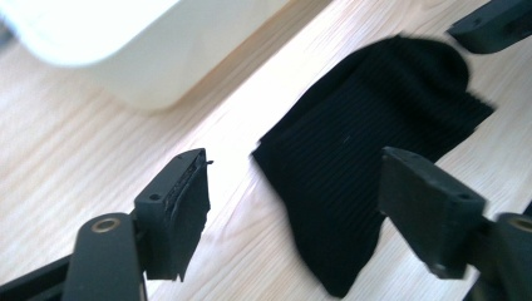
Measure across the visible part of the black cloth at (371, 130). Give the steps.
True size ≈ 16.2 cm
Endpoints: (292, 230), (442, 43)
Apparent size = √((442 - 292)² + (230 - 43)²) = 240 px
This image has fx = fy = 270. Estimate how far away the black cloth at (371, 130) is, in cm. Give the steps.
Depth = focal length · true size / apparent size = 270 · 16.2 / 240 = 18.2 cm
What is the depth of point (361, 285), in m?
0.161
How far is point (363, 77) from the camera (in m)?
0.183
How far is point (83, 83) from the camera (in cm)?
19.2
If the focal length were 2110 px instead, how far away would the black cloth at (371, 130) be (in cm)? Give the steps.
Depth = focal length · true size / apparent size = 2110 · 16.2 / 240 = 142.4 cm
